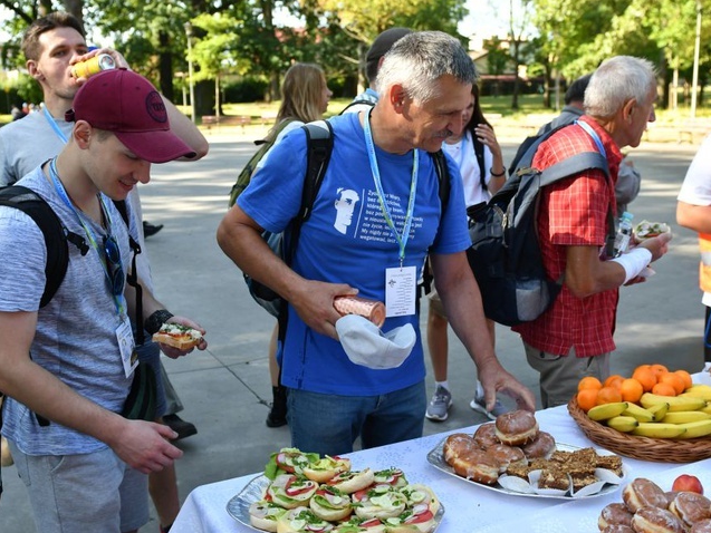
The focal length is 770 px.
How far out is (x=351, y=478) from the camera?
1897 mm

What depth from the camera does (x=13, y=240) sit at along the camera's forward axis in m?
1.80

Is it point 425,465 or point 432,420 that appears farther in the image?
point 432,420

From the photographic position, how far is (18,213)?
6.02 feet

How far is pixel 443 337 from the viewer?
484cm

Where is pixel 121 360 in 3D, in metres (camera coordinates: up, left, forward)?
(-0.26, 0.65, 2.14)

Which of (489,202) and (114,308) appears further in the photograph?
(489,202)

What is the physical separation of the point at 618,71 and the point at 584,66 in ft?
115

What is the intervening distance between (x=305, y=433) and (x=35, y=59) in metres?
1.93

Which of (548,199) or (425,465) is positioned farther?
(548,199)

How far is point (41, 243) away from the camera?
1.84m

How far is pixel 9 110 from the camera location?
4769 cm

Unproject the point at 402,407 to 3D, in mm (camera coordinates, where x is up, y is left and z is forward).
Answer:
(-461, -153, 2518)

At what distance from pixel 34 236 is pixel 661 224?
2815 millimetres

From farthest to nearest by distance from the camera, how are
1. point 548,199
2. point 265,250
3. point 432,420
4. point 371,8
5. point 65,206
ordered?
point 371,8 > point 432,420 > point 548,199 > point 265,250 > point 65,206

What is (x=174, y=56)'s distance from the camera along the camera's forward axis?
1676 inches

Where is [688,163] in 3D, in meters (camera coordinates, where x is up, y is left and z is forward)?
(2.17, -7.00, 16.19)

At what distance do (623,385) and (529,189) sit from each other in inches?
33.6

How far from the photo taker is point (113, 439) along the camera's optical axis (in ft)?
6.26

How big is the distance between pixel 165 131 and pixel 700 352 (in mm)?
5117

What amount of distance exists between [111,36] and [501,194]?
4070cm

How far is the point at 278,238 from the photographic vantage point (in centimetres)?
252

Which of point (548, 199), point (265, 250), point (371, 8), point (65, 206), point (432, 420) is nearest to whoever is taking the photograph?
point (65, 206)
